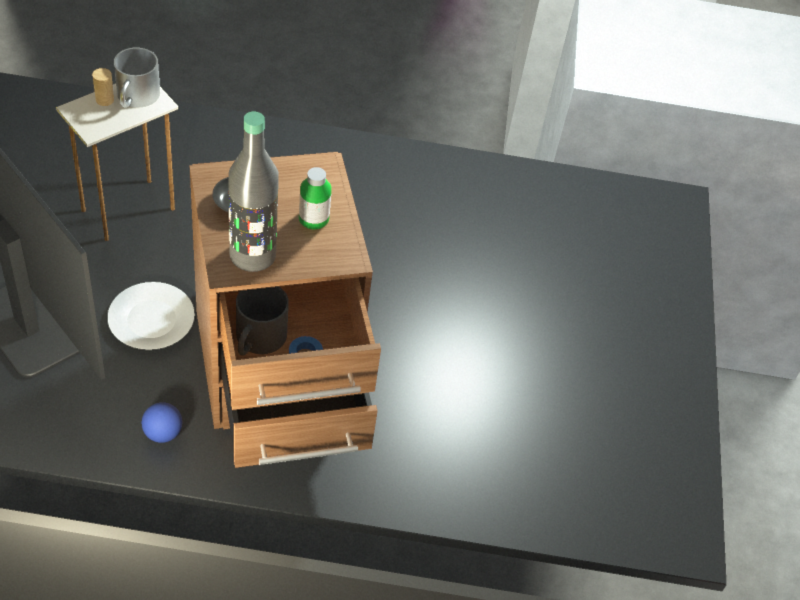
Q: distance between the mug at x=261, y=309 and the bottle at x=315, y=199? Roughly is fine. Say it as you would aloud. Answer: Twenty-two centimetres
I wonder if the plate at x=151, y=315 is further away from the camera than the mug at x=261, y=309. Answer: Yes
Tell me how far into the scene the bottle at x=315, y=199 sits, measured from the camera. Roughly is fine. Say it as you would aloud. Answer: Two hundred centimetres
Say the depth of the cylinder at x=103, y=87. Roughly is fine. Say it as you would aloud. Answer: Two hundred thirty-two centimetres
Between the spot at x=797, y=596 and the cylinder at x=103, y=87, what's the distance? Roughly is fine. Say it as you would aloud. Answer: Two hundred six centimetres
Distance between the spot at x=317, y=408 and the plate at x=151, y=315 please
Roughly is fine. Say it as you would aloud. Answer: Forty-seven centimetres
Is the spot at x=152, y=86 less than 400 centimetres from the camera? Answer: Yes
